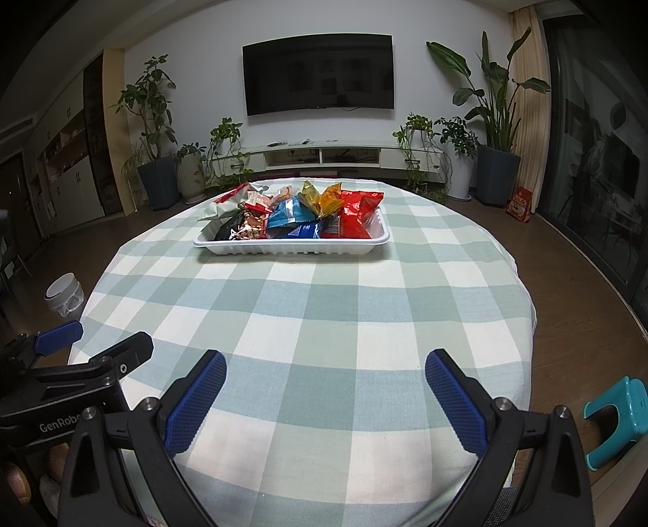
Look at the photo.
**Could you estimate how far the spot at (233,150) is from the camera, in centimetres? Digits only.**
192.8

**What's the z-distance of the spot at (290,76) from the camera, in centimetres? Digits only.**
161.8

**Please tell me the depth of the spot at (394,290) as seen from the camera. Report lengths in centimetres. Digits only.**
25.5

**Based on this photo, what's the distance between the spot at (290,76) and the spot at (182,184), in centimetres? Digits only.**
142.2

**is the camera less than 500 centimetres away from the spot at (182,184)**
yes

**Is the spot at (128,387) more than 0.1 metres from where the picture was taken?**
yes

